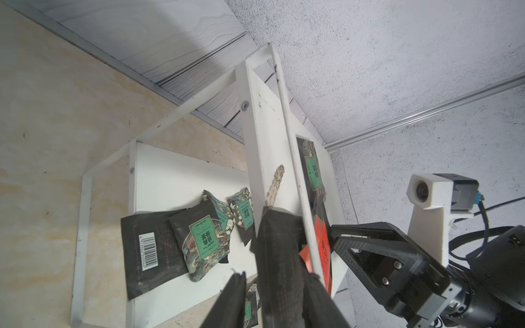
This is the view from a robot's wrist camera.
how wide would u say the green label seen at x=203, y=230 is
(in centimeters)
Just about 3.1 centimeters.

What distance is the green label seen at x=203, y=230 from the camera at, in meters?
Roughly 0.259 meters.

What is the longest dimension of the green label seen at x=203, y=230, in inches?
My estimate is 1.9 inches.

